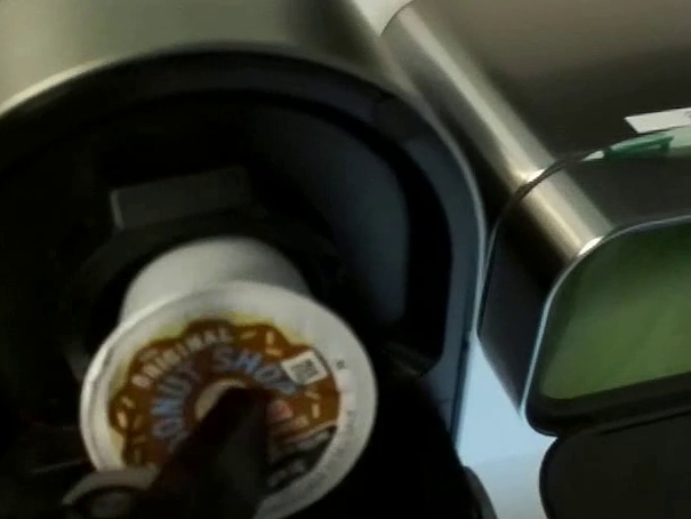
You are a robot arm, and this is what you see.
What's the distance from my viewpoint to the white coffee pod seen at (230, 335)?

14.2 cm, roughly.

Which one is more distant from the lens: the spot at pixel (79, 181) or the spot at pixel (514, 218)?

It's the spot at pixel (514, 218).

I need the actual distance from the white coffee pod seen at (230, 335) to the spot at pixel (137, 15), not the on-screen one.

Straight line: 5.5 cm.

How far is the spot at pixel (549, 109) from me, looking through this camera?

Close to 37.7 cm.

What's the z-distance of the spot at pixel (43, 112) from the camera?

The depth is 13.0 cm.

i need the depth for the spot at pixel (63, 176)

Roughly 14.6 cm from the viewpoint.

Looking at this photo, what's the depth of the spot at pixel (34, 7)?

14.9 cm or so.

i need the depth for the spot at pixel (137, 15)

That's 13.9 cm.

